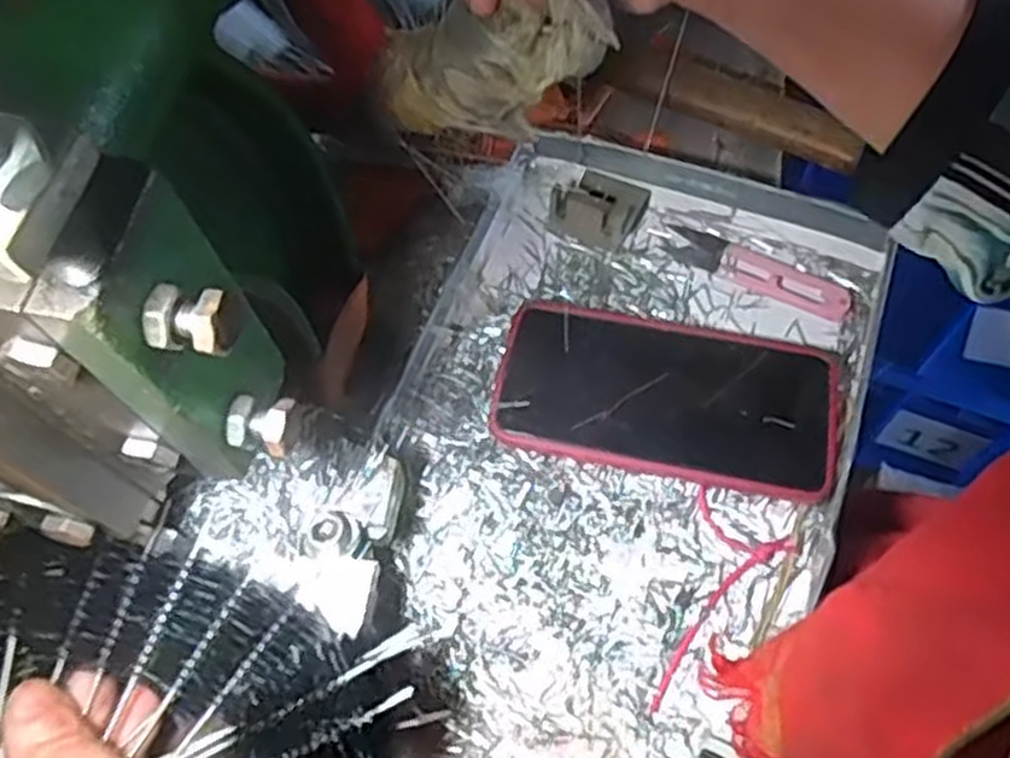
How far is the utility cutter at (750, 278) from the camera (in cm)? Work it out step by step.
Edges: (668, 228), (854, 301)
Real size parallel to the image plane: about 10.7 cm
Size in the image = sqrt((854 - 668)^2 + (301 - 228)^2) = 200 px
Focal length: about 890 px
Distance from the camera = focal length * real size / size in the image = 890 * 10.7 / 200 = 47.6 cm
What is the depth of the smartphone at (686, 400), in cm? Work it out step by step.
Edges: (497, 369), (839, 431)
Real size parallel to the image plane: about 16.8 cm
Size in the image = sqrt((839 - 497)^2 + (431 - 369)^2) = 348 px
Distance from the camera = focal length * real size / size in the image = 890 * 16.8 / 348 = 43.0 cm
